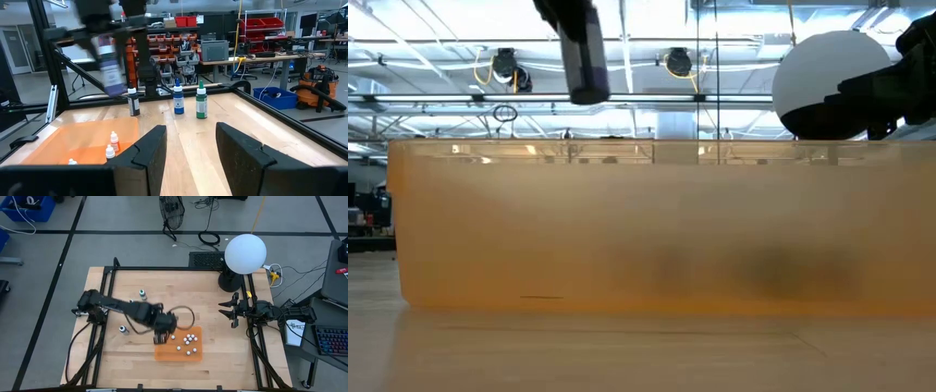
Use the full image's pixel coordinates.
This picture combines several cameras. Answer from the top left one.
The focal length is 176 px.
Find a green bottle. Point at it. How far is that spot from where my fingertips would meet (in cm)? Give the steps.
Where the fingertips would meet: pixel (192, 128), depth: about 10.9 cm
Green bottle: pixel (201, 100), depth: about 53.1 cm
Forward = object depth - fingertip depth = 53.1 - 10.9 = 42.2 cm
Right of the fingertips: about 6.8 cm
Down from the fingertips: about -1.3 cm
Distance = sqrt(forward^2 + right^2 + down^2) = sqrt(42.2^2 + 6.8^2 + (-1.3)^2) = 42.8 cm
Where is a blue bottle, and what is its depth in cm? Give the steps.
Location: (178, 98)
Opposite edges: (177, 77), (178, 114)
Span in the image = sqrt((178 - 177)^2 + (114 - 77)^2) = 37 px
Actual span: about 12.0 cm
Depth = focal length * actual span / span in the image = 176 * 12.0 / 37 = 57.1 cm
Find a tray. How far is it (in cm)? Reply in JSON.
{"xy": [64, 138], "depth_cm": 41.1}
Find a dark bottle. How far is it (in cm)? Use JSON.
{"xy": [133, 102], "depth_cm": 58.9}
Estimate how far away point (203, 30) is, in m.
3.56
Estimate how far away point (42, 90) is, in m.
3.31
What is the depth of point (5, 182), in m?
0.04
